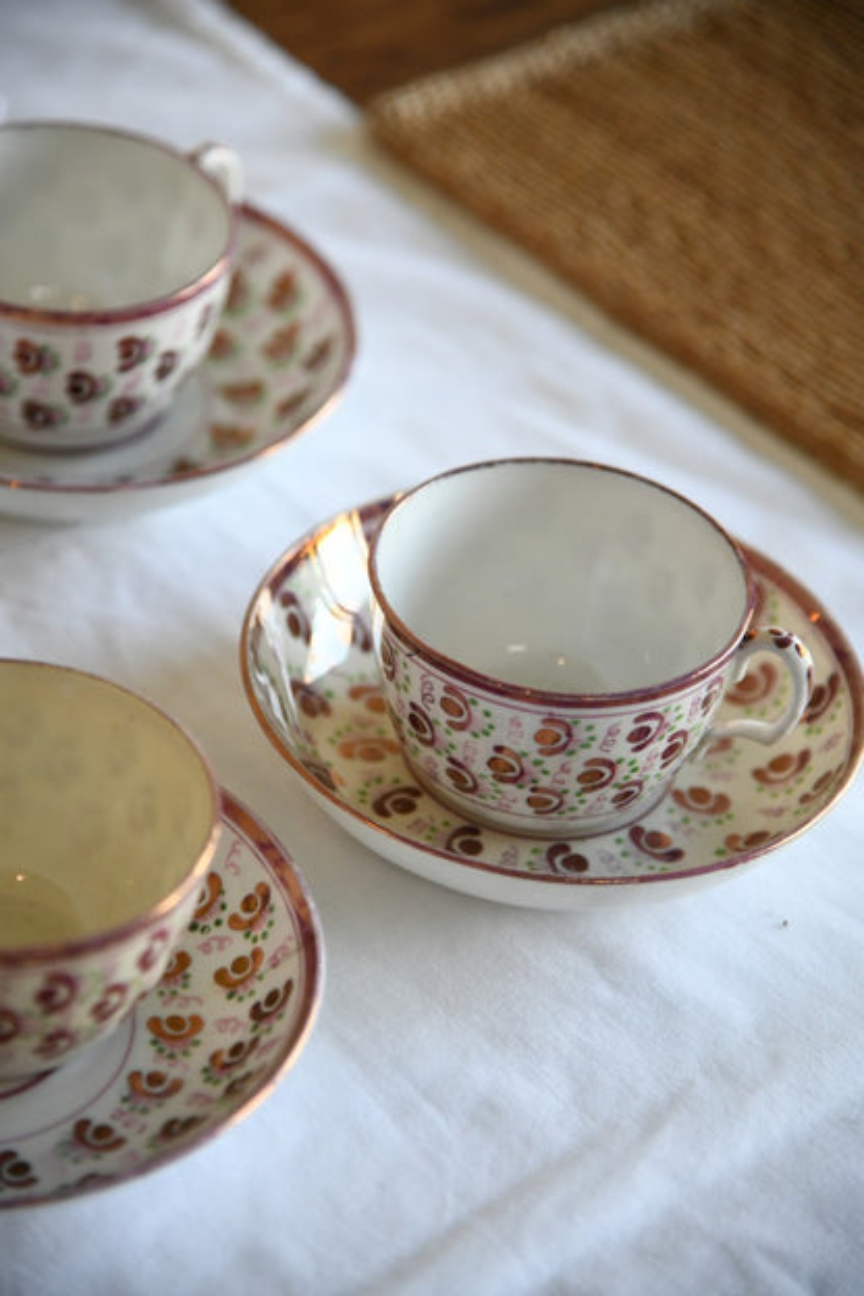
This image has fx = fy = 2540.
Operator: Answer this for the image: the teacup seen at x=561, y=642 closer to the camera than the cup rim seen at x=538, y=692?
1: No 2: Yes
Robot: 1
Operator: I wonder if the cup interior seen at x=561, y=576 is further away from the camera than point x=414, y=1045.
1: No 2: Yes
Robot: 2
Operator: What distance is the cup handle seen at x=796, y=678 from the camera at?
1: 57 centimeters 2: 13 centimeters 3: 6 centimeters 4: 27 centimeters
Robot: 1
